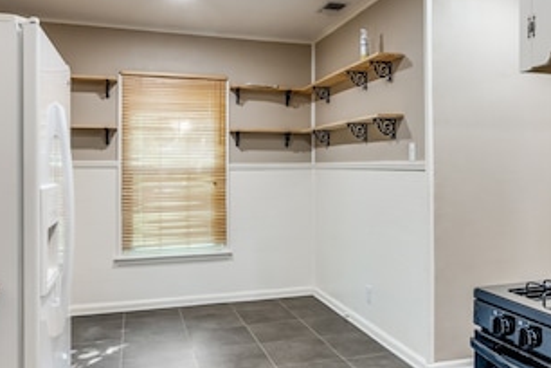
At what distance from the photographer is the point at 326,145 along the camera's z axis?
4.94m

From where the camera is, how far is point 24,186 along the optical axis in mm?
1746

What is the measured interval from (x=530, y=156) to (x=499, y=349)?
2.28 metres

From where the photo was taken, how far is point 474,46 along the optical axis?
329 cm

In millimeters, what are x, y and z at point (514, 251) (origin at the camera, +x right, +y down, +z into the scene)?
(1551, 439, 3259)

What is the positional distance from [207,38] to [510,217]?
3.22 m

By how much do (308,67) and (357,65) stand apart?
152cm

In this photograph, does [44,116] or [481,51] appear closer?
[44,116]

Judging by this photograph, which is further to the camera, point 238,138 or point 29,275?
point 238,138

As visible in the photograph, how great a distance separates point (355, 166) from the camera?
426cm

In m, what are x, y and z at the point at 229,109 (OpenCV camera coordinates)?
(-0.42, -0.71, 5.09)

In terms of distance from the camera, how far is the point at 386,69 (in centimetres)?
377

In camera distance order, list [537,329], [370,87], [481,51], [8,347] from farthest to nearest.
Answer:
[370,87] > [481,51] > [8,347] > [537,329]

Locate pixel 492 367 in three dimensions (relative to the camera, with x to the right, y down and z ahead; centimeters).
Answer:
(60, 51, 138)

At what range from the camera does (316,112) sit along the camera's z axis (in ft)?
17.2

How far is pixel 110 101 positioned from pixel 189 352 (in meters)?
2.42

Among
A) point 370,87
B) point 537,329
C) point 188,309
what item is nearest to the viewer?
point 537,329

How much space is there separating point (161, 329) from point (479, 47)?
316 centimetres

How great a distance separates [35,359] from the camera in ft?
5.73

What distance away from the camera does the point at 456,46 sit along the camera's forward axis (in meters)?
3.26

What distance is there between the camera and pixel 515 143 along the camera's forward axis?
329 centimetres

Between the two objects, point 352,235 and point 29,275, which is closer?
point 29,275

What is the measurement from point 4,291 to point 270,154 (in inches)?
143
